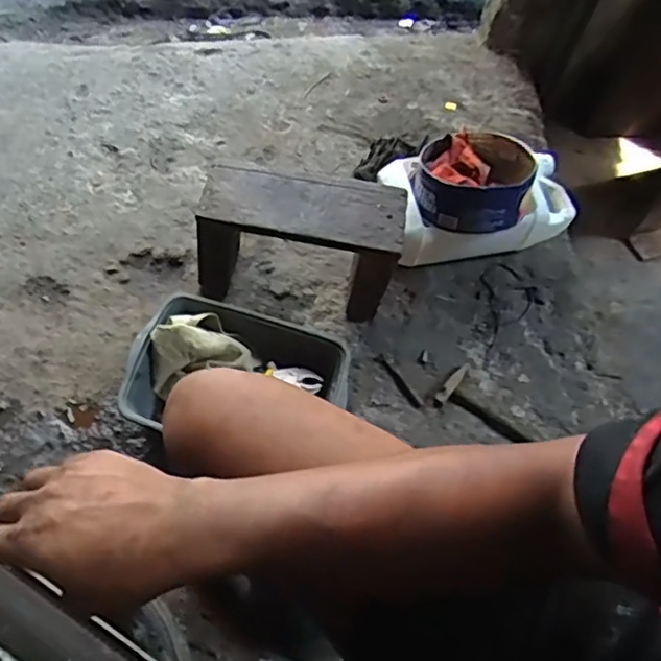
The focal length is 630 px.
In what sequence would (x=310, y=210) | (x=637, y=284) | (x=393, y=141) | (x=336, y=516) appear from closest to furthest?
(x=336, y=516), (x=310, y=210), (x=393, y=141), (x=637, y=284)

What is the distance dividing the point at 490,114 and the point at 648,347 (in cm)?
54.4

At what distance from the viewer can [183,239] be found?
44.97 inches

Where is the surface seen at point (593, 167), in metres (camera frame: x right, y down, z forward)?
(0.571, -0.359, 1.547)

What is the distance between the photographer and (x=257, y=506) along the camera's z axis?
35.7 cm

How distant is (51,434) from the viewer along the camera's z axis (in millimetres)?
939

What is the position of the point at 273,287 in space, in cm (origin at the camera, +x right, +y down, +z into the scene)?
(-10.5, -7.3, 111.2)

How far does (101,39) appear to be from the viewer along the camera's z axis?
5.257ft

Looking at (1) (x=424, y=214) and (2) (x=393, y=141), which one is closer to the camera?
(1) (x=424, y=214)

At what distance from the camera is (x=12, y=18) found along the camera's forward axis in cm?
155.4

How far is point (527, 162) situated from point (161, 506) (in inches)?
36.67

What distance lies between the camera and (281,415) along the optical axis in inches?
18.68

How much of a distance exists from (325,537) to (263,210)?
66.8 cm

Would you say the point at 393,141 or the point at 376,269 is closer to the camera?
the point at 376,269

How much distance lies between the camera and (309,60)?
54.71 inches

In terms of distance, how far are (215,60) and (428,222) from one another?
26.54 inches

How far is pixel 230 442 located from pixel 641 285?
45.69 inches

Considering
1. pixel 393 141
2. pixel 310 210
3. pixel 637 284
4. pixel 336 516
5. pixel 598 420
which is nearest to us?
pixel 336 516

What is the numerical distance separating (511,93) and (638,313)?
19.92 inches

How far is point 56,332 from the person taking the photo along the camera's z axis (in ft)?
3.391

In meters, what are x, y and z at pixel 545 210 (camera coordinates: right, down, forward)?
(0.346, -0.196, 1.132)

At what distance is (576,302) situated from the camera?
1.147 metres

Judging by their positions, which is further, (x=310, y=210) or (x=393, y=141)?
(x=393, y=141)
